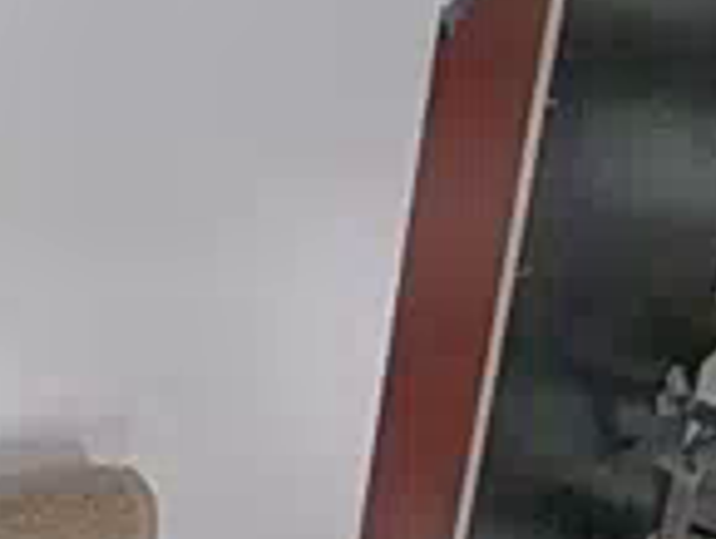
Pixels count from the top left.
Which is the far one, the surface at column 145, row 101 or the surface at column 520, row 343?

The surface at column 520, row 343.

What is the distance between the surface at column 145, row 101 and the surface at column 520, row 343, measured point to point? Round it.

3.2 metres.

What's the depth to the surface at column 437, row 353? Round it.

2.9 metres.

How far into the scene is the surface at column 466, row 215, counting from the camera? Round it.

2.9 metres.

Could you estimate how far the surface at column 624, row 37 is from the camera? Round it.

3.7 metres.

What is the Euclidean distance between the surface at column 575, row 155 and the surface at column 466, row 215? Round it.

0.8 metres.

